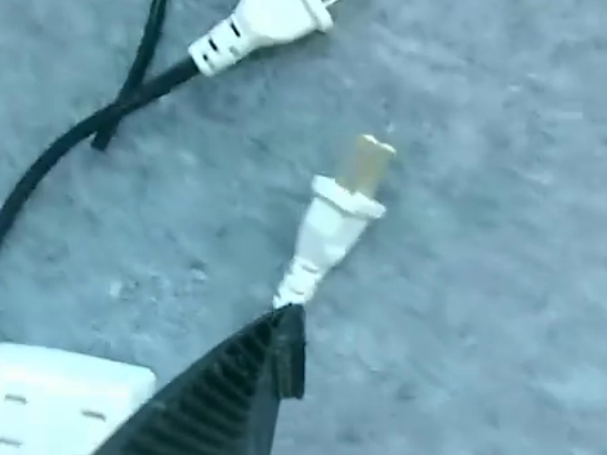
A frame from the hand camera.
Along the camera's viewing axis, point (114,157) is 17.4 cm out.
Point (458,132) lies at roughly 15.9 cm from the camera.
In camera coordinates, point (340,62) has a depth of 16.3 cm.
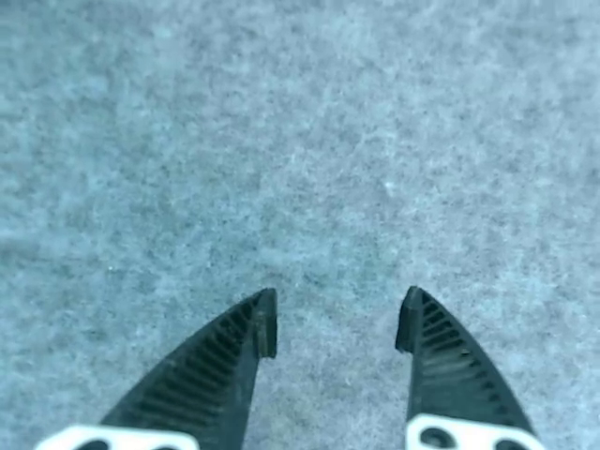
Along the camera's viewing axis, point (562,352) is 13.4 cm out.
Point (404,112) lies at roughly 12.8 cm from the camera.
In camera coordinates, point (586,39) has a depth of 13.0 cm.
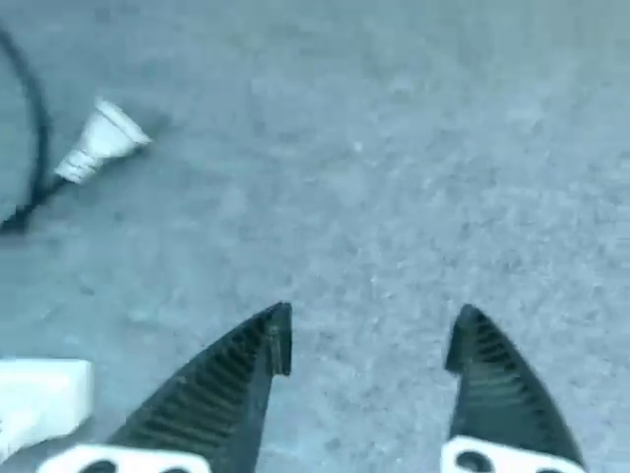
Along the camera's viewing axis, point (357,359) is 22.2 cm out.
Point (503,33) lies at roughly 21.4 cm from the camera.
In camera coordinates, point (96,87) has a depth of 21.3 cm.
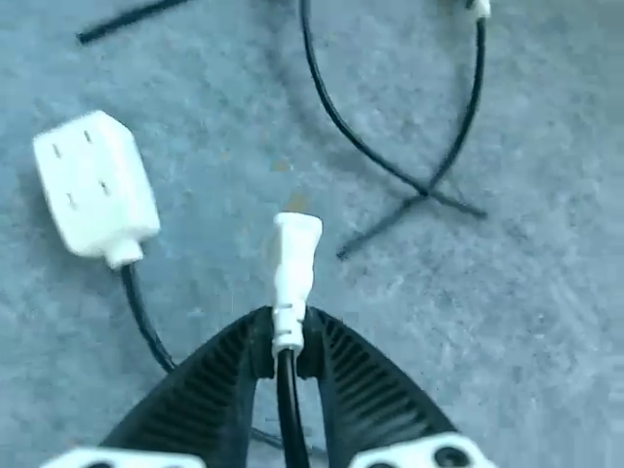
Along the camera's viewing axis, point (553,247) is 18.1 cm out.
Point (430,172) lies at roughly 18.4 cm from the camera.
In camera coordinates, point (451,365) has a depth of 16.9 cm.
